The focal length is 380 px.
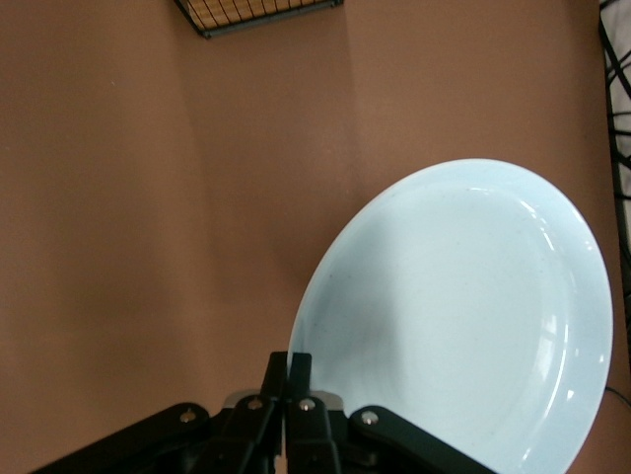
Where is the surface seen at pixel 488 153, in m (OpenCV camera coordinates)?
(0.185, -0.092, 0.412)

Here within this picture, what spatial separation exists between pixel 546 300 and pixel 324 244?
25.9 centimetres

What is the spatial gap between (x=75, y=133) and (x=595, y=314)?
48.7 centimetres

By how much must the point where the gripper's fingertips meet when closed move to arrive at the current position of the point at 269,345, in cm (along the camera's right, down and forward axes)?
(-4.4, 6.1, 27.0)

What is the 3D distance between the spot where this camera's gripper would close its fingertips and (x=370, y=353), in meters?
0.036

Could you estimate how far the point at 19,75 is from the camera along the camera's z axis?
40.8 cm

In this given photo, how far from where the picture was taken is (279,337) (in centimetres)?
43.3

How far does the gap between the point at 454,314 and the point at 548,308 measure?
53 millimetres

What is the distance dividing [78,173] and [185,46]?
18.2cm

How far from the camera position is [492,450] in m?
0.191

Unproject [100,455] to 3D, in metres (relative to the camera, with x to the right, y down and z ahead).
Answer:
(-0.055, 0.054, 0.095)

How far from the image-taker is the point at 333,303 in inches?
6.42

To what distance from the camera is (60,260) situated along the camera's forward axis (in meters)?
0.426

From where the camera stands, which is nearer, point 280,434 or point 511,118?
point 280,434

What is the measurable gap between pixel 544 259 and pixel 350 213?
0.250m

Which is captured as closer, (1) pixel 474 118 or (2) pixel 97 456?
(2) pixel 97 456

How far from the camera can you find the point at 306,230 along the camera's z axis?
1.384 feet

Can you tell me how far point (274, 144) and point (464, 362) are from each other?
0.304 metres

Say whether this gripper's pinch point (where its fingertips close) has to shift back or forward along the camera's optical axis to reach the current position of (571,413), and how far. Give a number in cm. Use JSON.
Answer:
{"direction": "forward", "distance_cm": 2.7}

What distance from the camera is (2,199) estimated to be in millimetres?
420

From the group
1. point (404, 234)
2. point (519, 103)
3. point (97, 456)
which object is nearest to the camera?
point (97, 456)

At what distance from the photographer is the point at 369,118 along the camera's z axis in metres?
0.410

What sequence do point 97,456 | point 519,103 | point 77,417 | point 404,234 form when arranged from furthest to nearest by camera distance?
point 77,417
point 519,103
point 404,234
point 97,456

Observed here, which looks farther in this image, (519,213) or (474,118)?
(474,118)

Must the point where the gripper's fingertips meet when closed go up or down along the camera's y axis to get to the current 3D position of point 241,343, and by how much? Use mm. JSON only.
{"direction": "down", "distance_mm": 59}

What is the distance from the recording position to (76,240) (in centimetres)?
42.4

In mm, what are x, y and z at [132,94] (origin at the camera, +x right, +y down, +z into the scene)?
(-201, -156, 410)
